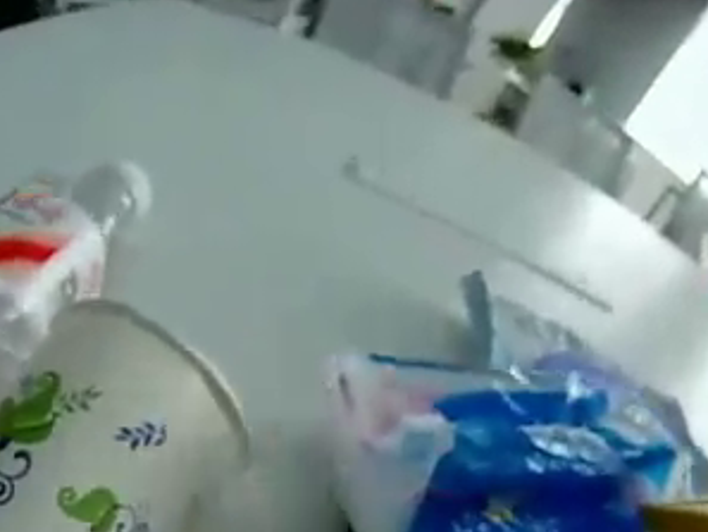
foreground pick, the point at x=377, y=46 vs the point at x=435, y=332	the point at x=435, y=332
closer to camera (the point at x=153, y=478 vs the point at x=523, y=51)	the point at x=153, y=478
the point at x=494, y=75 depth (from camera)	3.25 m
